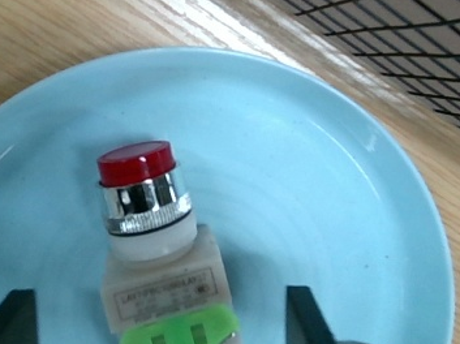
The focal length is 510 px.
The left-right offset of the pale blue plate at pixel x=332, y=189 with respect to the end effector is 60 millimeters to the right.
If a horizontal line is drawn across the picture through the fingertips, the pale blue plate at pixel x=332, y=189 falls above it.
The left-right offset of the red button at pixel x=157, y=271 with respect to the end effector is 1 millimeter to the left.
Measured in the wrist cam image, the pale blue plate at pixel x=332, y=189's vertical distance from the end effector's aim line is 34 millimeters up.
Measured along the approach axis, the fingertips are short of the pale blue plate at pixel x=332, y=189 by 20 millimeters.
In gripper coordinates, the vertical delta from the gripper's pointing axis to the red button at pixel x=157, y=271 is 16 millimeters up.
